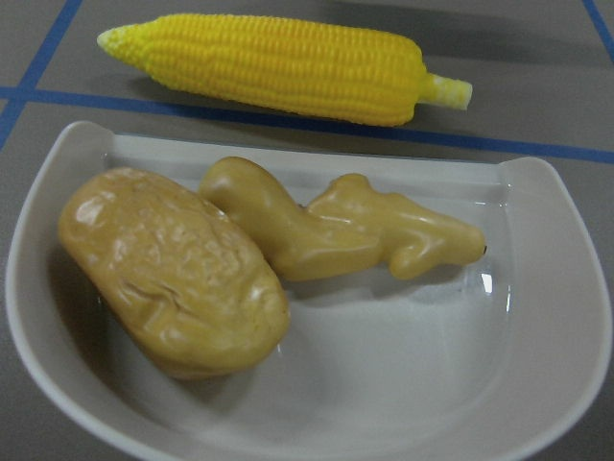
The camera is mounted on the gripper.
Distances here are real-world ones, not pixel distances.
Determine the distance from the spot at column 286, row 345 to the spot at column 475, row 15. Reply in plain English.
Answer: Measured in 3D, the distance from the spot at column 286, row 345 to the spot at column 475, row 15 is 297 millimetres.
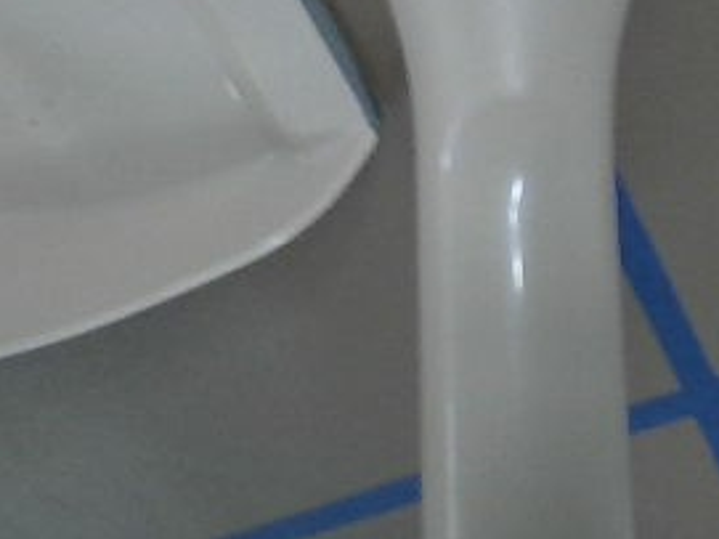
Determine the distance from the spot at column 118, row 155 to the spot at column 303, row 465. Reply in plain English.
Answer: Measured in 3D, the distance from the spot at column 118, row 155 to the spot at column 303, row 465 is 111 millimetres.
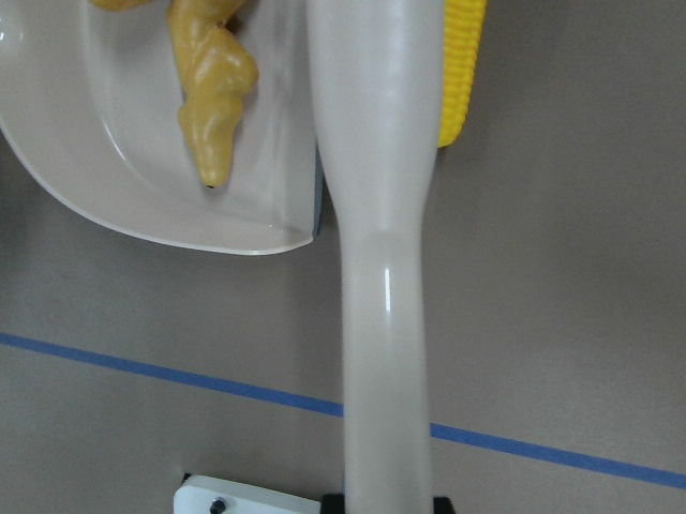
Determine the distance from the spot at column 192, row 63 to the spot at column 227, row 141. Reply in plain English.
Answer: Measured in 3D, the distance from the spot at column 192, row 63 to the spot at column 227, row 141 is 44 millimetres.
